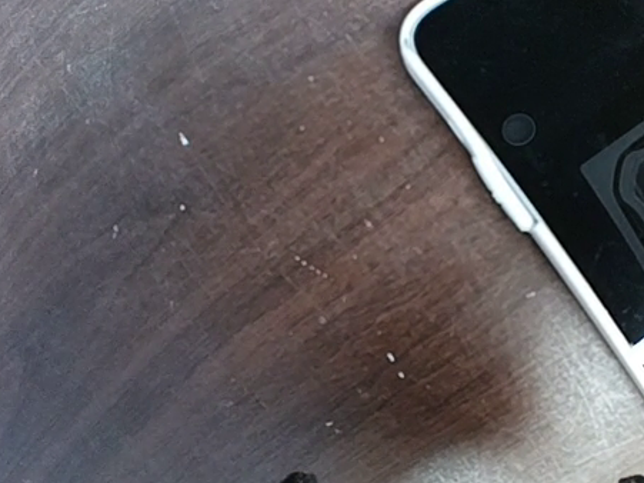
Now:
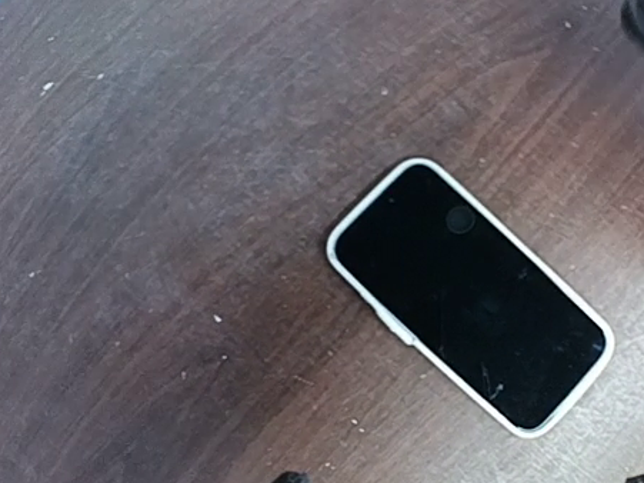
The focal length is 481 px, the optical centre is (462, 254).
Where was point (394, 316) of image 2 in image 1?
[508, 174]
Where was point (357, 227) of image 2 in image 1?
[463, 6]
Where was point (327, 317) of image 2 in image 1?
[376, 158]
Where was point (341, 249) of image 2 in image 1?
[428, 38]
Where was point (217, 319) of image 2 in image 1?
[183, 140]
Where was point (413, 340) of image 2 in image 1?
[534, 225]
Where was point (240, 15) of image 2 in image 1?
out of view
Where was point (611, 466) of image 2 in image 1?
out of view
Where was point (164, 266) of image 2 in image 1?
[123, 52]
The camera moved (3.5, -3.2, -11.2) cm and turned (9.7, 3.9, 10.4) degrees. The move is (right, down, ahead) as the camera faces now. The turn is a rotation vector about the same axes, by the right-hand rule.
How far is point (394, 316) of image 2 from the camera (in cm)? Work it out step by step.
In image 1: (508, 174)
Lens distortion: small
With the camera's turn undone = (508, 174) rotated by (-9.7, -3.9, -10.4) degrees = (467, 252)
Shift in x = 467 - 394 = 73 px
Pixels from centre = 467 - 462 = 5 px
Depth = (focal length · move right - pixels from centre · move ahead) / shift = (481 · 3.5 - 5 · (-11.2)) / 73 = (1683.5 - (-56)) / 73 = 1739.5 / 73 = 23.8 cm
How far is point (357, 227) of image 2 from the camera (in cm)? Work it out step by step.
In image 1: (463, 6)
Lens distortion: too large to triangulate
Depth ≈ 24.4 cm
